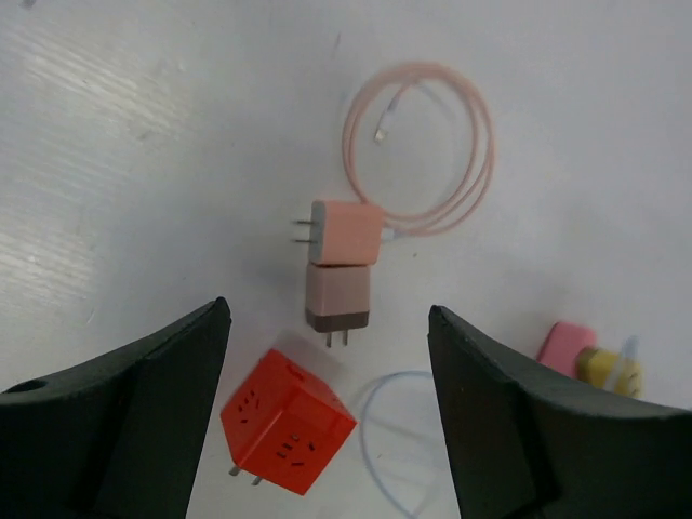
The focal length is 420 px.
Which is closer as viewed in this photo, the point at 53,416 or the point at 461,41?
the point at 53,416

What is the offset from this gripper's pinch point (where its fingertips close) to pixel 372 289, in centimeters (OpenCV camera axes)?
(2.8, 0.3, 18.2)

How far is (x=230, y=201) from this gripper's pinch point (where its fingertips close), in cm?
15.2

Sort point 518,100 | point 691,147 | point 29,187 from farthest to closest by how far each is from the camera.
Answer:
1. point 691,147
2. point 518,100
3. point 29,187

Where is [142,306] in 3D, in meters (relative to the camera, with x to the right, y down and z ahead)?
(-0.126, 0.028, 0.263)

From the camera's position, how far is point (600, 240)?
17.23 inches

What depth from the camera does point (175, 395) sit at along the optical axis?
0.104 meters

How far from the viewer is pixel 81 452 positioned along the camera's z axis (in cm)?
6.8

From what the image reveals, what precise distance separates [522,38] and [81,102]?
325 millimetres

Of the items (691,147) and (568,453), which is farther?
(691,147)

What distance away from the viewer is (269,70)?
0.266 meters

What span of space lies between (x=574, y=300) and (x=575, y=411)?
0.434 metres

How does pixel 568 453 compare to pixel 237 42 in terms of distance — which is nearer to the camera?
pixel 568 453

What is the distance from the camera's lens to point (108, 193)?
0.796ft

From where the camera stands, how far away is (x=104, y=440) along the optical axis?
0.245 feet

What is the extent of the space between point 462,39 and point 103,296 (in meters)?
0.309

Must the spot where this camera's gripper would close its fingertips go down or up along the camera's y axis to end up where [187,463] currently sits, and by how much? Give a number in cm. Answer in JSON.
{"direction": "down", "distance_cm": 3.6}

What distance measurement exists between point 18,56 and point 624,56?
1.562 ft

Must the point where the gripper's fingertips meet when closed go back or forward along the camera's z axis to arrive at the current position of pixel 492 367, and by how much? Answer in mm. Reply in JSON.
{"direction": "back", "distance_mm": 59}

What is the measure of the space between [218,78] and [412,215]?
0.554 ft

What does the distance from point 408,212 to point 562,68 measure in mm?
196

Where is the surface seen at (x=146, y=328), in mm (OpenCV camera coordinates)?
(-125, 42, 267)

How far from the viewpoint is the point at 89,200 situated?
0.785ft

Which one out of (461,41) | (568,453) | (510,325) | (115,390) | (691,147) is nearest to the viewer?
(568,453)

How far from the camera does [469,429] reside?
0.332ft

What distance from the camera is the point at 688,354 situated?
1.855 ft

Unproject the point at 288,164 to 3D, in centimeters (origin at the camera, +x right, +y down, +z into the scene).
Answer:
(-3.8, -6.5, 28.4)
